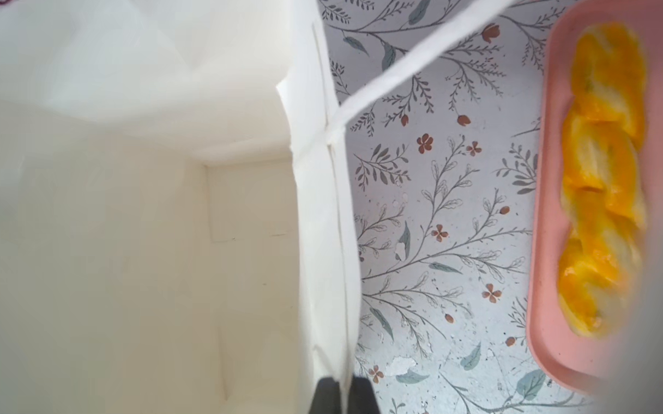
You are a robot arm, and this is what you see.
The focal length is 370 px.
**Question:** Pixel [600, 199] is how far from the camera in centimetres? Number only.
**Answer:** 23.5

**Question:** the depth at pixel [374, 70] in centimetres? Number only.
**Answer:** 37.4

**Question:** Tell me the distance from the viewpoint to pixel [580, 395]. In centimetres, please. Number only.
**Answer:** 26.1

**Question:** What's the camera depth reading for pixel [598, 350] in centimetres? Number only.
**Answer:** 25.3

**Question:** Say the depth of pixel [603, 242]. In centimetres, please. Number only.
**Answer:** 23.0

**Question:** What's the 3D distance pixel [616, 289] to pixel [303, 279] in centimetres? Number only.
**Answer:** 22.8

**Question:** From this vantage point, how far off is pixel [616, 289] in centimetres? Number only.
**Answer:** 23.1

